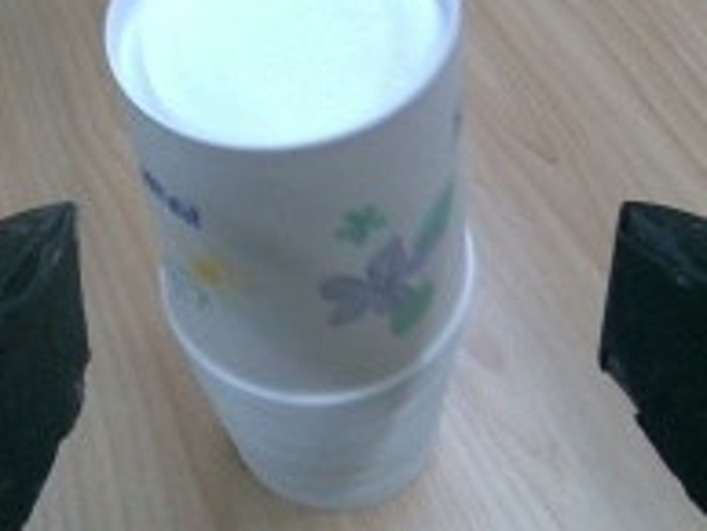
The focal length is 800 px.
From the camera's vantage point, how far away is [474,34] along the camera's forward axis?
1.176 ft

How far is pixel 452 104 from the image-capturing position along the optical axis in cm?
13.6

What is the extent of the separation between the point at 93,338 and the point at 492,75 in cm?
19.9

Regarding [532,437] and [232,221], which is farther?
[532,437]

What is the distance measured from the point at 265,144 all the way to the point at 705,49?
29.3cm

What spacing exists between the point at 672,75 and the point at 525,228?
10.1cm

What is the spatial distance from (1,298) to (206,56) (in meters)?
0.07

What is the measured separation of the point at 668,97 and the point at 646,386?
276 millimetres

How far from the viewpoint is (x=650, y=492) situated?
265 mm

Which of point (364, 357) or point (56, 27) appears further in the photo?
point (56, 27)

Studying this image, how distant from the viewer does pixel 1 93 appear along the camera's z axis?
0.35 meters

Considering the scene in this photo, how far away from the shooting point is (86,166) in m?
0.33

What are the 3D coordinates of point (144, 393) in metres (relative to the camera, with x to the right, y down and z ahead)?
(-0.075, 0.046, 0.284)

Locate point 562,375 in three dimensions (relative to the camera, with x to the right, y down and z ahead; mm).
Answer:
(71, 37, 284)

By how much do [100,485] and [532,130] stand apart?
216 mm

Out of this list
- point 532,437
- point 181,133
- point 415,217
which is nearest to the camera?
point 181,133

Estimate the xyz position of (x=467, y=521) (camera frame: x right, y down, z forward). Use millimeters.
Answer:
(35, 81, 262)

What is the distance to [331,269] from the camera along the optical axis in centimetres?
14.1

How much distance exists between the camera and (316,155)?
0.12 m

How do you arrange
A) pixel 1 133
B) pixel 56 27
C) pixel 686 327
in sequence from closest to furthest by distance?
pixel 686 327
pixel 1 133
pixel 56 27

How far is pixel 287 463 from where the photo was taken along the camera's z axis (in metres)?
0.22

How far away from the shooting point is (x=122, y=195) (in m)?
0.32

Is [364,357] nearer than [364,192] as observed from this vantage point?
No
